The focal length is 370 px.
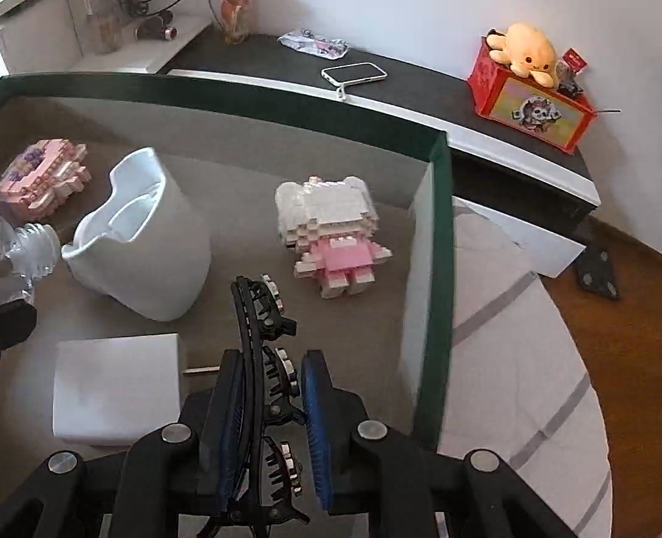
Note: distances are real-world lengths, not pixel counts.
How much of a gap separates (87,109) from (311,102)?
13.3cm

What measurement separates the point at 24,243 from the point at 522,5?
116.2 centimetres

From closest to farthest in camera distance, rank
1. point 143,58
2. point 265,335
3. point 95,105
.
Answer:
point 265,335 → point 95,105 → point 143,58

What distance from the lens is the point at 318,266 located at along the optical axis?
0.507 feet

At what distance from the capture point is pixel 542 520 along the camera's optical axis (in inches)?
1.99

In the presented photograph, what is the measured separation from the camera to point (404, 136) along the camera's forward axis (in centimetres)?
16.6

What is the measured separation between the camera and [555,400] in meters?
0.157

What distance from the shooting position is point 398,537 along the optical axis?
0.161ft

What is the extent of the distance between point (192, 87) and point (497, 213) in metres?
0.888

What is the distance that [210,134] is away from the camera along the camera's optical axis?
0.593 ft

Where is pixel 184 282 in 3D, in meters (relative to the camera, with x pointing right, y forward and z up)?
(-0.053, 0.129, -0.005)

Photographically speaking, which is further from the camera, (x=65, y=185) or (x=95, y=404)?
(x=65, y=185)

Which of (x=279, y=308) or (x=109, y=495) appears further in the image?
(x=279, y=308)

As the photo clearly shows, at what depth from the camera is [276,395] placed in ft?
0.383

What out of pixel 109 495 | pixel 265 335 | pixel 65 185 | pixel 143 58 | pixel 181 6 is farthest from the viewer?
pixel 181 6

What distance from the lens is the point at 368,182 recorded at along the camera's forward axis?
0.189 meters

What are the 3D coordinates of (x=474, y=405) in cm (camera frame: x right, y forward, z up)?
(6.5, 15.0, -5.9)

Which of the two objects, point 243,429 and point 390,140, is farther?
point 390,140

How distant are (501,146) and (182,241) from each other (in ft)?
2.900

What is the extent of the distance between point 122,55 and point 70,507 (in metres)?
1.055

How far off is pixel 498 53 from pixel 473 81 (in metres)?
0.180

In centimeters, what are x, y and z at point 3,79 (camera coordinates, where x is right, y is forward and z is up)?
(-20.5, 14.8, 12.7)

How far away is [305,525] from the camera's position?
0.374 ft
